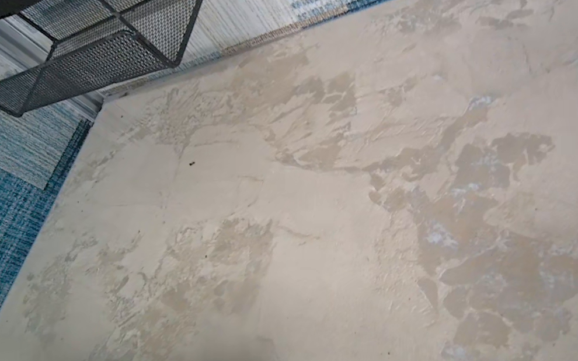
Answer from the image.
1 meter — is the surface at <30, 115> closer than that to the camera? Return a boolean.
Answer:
true
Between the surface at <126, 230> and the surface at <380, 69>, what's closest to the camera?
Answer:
The surface at <380, 69>, by the look of it.
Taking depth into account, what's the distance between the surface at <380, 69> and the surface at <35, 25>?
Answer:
The distance is about 0.516 meters.
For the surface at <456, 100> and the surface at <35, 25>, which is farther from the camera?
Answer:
The surface at <35, 25>, by depth.
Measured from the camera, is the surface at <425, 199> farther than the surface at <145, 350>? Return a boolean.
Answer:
false
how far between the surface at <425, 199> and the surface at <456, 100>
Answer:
Best guess: 0.081 meters.
